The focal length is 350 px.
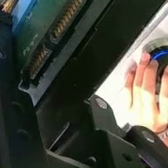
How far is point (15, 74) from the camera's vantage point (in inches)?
4.49

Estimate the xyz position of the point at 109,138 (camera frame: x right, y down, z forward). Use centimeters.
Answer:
(0.7, 1.5, 10.3)

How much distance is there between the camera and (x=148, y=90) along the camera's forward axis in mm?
567

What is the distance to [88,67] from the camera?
0.124 m

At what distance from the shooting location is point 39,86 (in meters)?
0.126

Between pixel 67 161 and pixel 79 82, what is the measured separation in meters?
0.040

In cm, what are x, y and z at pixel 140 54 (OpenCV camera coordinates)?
(9.1, -5.0, 61.0)

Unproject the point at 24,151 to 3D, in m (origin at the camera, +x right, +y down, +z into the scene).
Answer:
(-0.013, 0.015, 0.076)

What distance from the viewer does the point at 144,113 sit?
0.599m

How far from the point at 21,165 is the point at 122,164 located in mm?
31

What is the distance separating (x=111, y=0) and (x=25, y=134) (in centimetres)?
5.5

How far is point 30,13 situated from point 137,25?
4.4cm

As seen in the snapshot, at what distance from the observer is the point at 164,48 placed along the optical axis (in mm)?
587

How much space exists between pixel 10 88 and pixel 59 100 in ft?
0.123

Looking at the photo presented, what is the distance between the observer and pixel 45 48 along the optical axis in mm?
120

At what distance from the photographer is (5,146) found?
7.4 cm

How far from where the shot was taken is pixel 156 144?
123 mm
